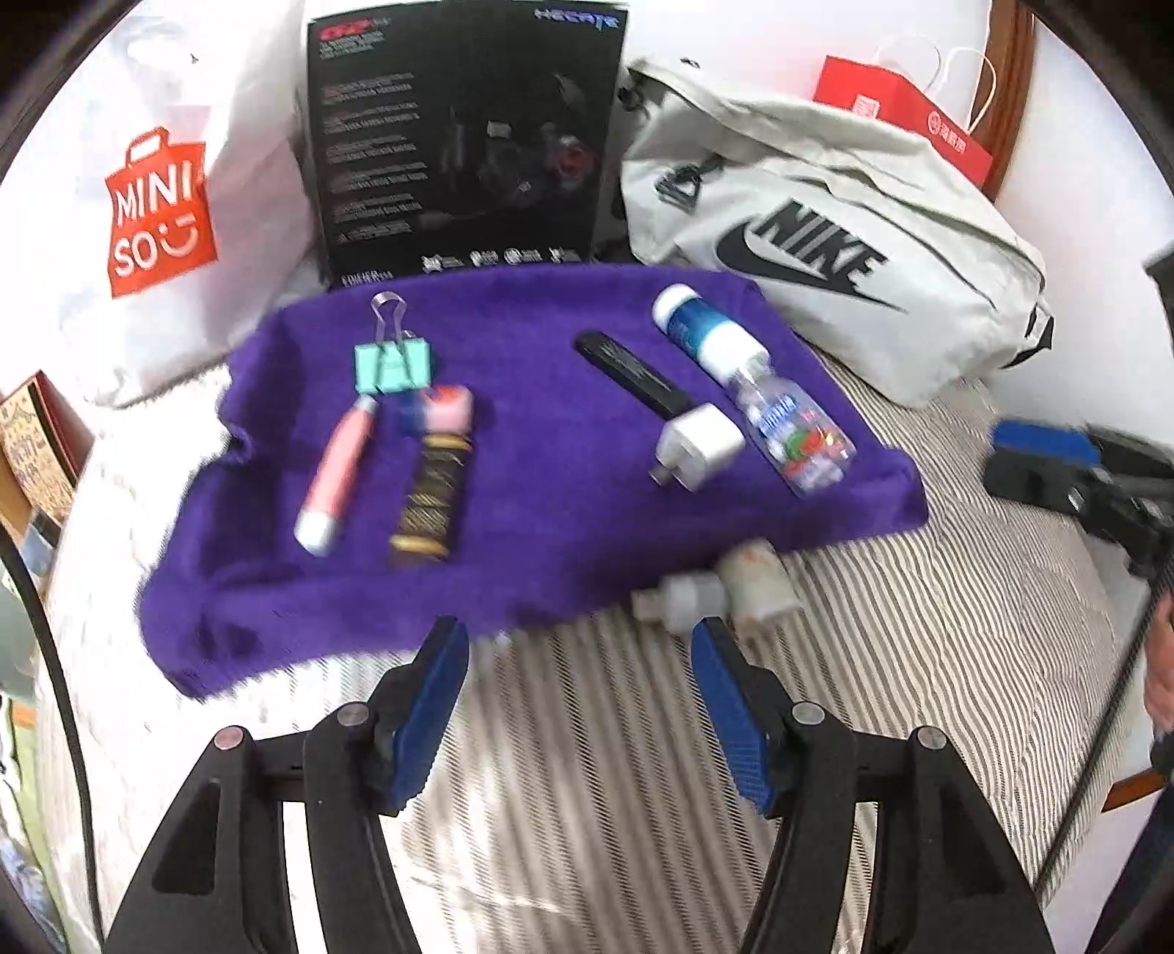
If a waterline drawn on the image rose steadily from its bottom edge, which of the blue-and-white bottle at [701, 331] or the small white bottle at [716, 591] would it reach last?
The blue-and-white bottle.
If the pink tube at [336, 474] and the small white bottle at [716, 591] were swept rightward together in the camera's view, which of the small white bottle at [716, 591] or the pink tube at [336, 474] would be at the back, liable to be bumped from behind?
The pink tube.
Sweeping across the image from its left edge, which of the small pink jar at [441, 408] or the black bar at [635, 375] would the gripper draw level with first?
The small pink jar.
Is the grey Nike bag at [830, 250] closer to the image's left edge than to its right edge?
No.
Suppose two copies of the pink tube at [336, 474] slid sideways at the same speed in opposite directions. Which way, left or right, is the one that exits the photo first going?
Left.
If you guide a person sharing the camera's view toward the green binder clip at [391, 365] by clock directions, with 12 straight ahead, is it closer to 9 o'clock or 3 o'clock?
9 o'clock.
